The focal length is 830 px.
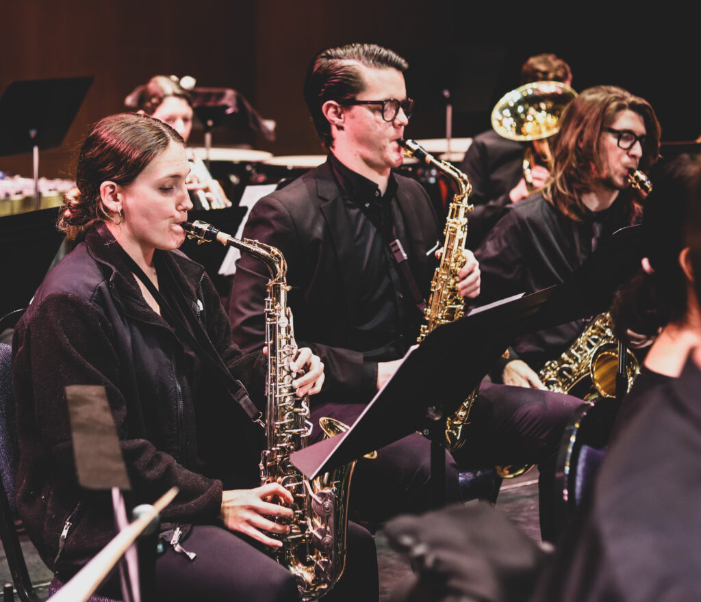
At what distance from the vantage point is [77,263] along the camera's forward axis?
6.42 feet

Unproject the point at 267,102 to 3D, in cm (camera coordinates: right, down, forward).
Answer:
(-89, -212, 888)

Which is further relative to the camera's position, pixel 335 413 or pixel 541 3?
pixel 541 3

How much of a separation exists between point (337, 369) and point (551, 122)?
86.5 inches

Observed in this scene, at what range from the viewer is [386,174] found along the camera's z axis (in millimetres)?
3031

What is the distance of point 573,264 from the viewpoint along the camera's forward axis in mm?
3344

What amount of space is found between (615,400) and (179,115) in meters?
3.20

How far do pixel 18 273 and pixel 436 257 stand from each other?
4.60 ft

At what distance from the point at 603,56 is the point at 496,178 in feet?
8.26

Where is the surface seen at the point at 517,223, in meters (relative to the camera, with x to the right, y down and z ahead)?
(0.67, -0.31, 3.35)

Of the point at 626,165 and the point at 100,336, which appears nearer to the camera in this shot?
the point at 100,336

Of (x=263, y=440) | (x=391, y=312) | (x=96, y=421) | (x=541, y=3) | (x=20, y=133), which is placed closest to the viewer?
(x=96, y=421)

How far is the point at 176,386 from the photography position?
2021 millimetres

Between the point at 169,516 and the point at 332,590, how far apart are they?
629 millimetres

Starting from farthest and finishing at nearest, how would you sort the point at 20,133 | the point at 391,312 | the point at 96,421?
the point at 20,133
the point at 391,312
the point at 96,421

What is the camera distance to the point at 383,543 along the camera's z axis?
3289 mm

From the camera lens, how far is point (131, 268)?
6.79ft

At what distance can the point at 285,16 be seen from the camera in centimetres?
865

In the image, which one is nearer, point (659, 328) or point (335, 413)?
point (659, 328)

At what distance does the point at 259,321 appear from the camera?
2.65 metres

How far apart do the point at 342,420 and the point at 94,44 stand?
6.22m

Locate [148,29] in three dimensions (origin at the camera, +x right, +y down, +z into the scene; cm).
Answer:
(-193, -259, 795)

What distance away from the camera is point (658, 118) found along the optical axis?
21.4 feet
